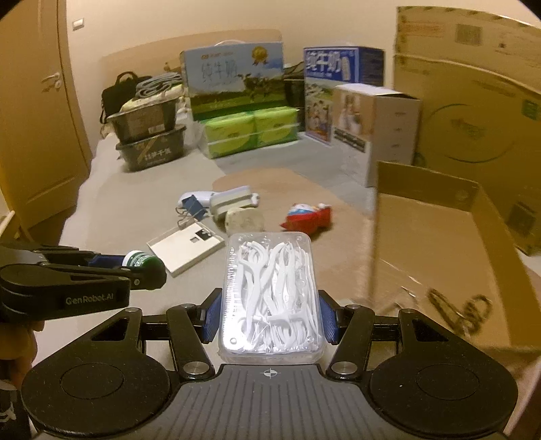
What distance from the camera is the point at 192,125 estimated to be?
64.9 centimetres

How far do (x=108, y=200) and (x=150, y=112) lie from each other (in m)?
0.245

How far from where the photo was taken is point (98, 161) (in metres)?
0.765

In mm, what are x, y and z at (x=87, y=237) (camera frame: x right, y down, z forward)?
(-343, 5, 391)

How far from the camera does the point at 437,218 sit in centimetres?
36.6

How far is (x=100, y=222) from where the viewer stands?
0.425m

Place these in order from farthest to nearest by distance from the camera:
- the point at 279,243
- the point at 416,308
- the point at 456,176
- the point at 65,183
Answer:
the point at 65,183, the point at 456,176, the point at 416,308, the point at 279,243

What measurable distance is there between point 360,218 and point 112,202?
1.666ft

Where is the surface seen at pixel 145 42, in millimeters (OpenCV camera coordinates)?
(-815, -1265, 1161)

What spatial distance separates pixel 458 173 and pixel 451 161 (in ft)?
0.086

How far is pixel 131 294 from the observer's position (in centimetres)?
28.8

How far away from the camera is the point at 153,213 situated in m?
0.434

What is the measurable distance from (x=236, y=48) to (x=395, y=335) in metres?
0.692

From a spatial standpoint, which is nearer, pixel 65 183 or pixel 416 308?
pixel 416 308

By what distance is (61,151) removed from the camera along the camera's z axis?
49.59 inches

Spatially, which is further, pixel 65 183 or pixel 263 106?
pixel 65 183

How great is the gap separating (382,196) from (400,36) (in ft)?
1.184

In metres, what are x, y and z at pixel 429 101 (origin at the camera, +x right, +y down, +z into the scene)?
(0.314, -0.260, 0.370)

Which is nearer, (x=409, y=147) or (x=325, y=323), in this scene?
(x=325, y=323)

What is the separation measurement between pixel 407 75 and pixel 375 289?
0.440 metres

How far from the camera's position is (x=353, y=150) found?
18.00 inches

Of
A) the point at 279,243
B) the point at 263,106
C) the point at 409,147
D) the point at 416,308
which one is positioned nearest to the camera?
the point at 279,243

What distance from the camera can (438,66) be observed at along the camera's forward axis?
1.030 feet
